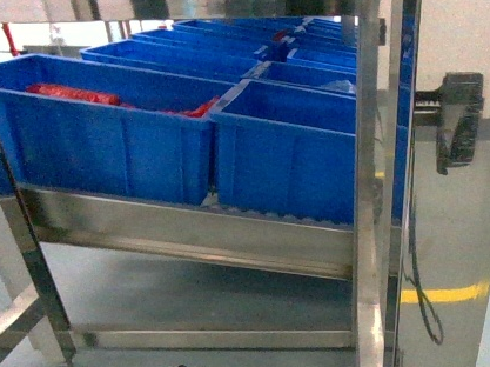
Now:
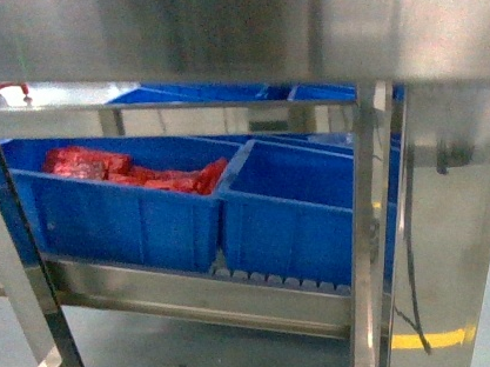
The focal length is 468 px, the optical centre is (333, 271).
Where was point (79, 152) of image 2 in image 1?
[62, 89]
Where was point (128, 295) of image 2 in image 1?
[113, 230]
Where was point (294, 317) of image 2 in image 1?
[292, 255]
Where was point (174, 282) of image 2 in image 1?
[162, 215]
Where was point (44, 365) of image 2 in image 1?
[18, 301]
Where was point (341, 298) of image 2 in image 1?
[343, 232]
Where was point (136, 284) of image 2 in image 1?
[121, 217]
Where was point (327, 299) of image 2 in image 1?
[327, 234]
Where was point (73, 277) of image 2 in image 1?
[52, 208]
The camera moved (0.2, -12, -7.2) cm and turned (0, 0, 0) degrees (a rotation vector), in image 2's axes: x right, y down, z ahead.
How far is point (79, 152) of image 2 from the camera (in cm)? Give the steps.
Same point in image 1: (62, 89)
Lens distortion: small
With the camera's turn undone = (62, 89) rotated by (0, 0, 0) degrees = (62, 89)
Disparity in y = 89 - 152 = -63 px
Pixels from centre = 89 - 271 = -182 px
Depth = (focal length × move down - pixels from centre × move ahead) / disparity = (468 × (-12) - (-182) × (-7.2)) / (-63) = (-5616 - 1310.4) / (-63) = -6926.4 / (-63) = 109.9 cm
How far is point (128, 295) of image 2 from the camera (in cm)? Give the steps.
Same point in image 1: (113, 230)
Lens distortion: small
With the camera's turn undone = (113, 230) rotated by (0, 0, 0) degrees = (113, 230)
Disparity in y = 230 - 295 = -65 px
Pixels from centre = 230 - 271 = -41 px
Depth = (focal length × move down - pixels from centre × move ahead) / disparity = (468 × (-12) - (-41) × (-7.2)) / (-65) = (-5616 - 295.2) / (-65) = -5911.2 / (-65) = 90.9 cm
